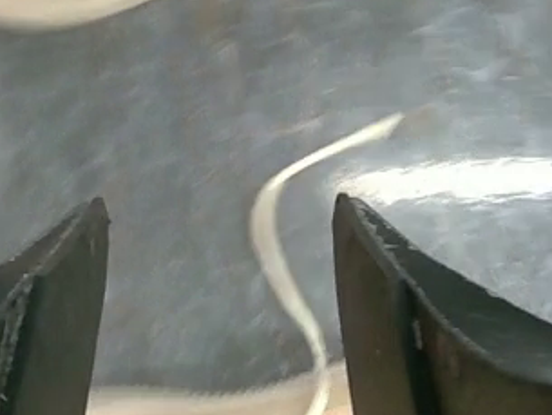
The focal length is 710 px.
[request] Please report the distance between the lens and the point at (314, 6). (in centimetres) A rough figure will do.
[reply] 38 cm
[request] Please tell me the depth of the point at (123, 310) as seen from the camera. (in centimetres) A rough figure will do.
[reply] 36 cm
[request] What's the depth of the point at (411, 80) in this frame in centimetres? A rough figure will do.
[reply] 37 cm
